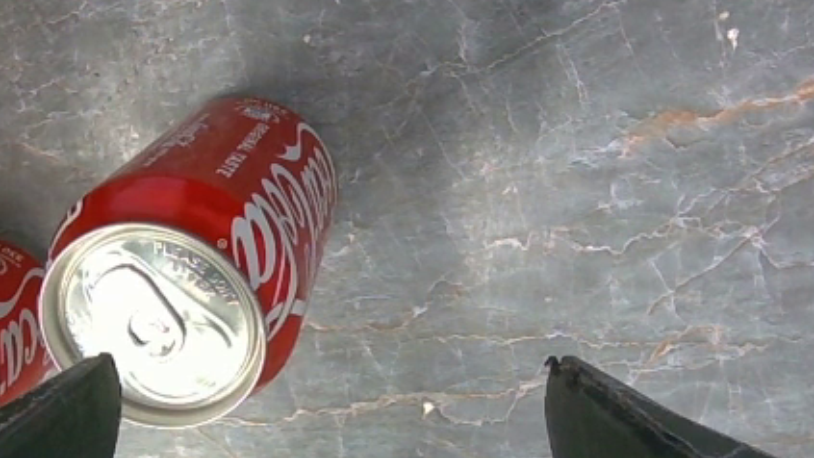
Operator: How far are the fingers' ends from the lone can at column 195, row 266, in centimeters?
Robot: The fingertips are 4.1 cm from the lone can at column 195, row 266.
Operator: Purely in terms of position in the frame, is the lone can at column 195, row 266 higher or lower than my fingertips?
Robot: The lone can at column 195, row 266 is higher in the frame.
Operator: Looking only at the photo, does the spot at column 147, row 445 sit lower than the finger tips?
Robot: Yes.
